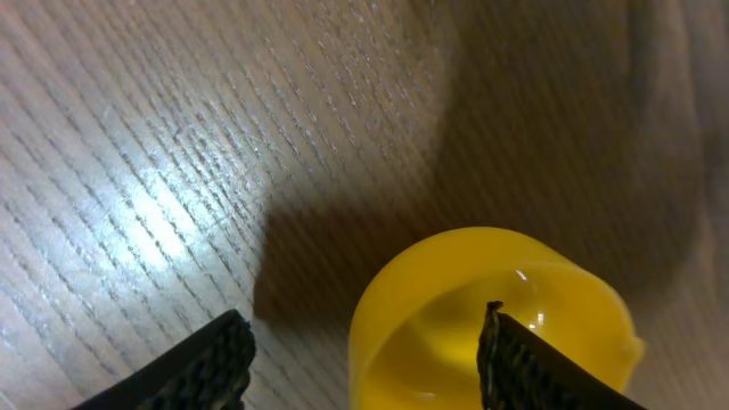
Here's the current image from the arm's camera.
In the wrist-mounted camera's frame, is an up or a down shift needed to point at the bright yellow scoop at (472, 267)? up
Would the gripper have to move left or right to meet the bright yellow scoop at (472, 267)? right
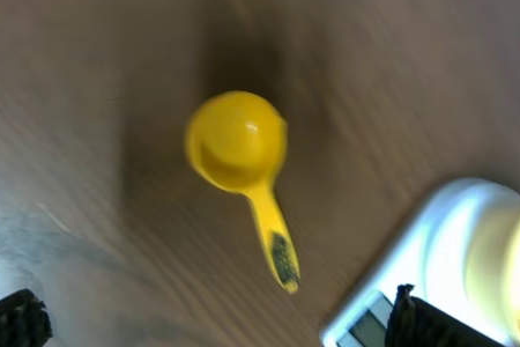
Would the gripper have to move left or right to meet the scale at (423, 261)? right
